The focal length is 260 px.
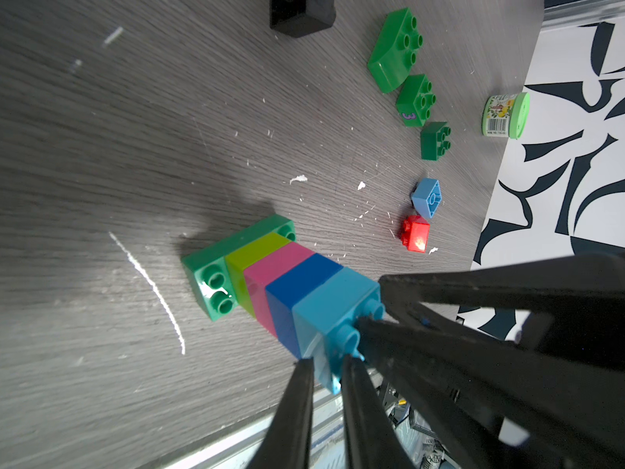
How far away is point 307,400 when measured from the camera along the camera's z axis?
0.223 feet

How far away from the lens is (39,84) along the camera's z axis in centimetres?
9.5

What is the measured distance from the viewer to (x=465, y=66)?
0.33 metres

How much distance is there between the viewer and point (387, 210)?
0.28m

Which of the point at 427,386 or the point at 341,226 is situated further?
the point at 341,226

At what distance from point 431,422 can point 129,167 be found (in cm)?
15.4

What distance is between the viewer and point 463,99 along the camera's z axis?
35.1 centimetres

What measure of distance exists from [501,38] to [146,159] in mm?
540

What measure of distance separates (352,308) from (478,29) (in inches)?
16.47

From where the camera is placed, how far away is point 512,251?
0.62 m

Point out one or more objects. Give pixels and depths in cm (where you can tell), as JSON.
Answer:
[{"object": "black brick", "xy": [300, 14]}, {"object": "blue brick", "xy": [427, 199], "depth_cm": 29.8}, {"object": "light-blue brick", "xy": [332, 309], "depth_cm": 9.8}]

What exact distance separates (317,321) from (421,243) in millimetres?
232

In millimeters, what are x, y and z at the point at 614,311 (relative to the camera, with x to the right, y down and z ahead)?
(88, 21, 72)

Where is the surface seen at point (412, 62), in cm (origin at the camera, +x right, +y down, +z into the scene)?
(8.2, -13.1, 20.5)

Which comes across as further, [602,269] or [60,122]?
[60,122]

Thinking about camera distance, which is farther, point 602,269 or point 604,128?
point 604,128

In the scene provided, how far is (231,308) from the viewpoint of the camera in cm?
14.8

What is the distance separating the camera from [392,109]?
24.0 centimetres
